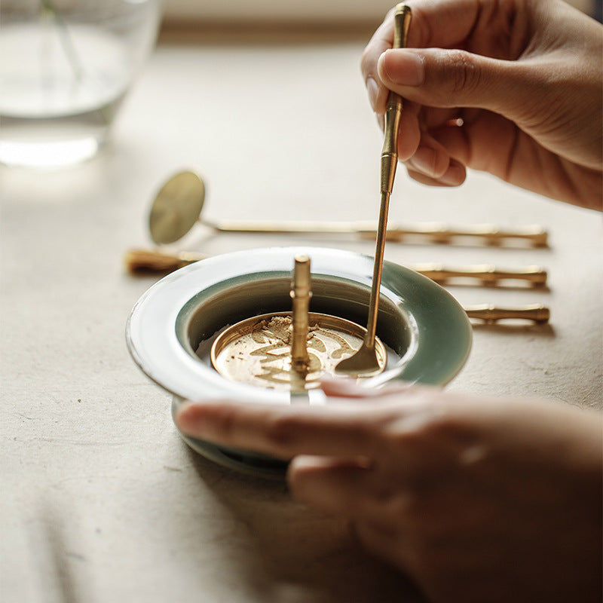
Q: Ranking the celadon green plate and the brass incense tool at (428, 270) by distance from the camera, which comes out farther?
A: The brass incense tool
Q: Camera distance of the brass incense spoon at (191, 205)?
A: 50.9 cm
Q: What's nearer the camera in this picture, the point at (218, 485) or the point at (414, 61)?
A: The point at (218, 485)
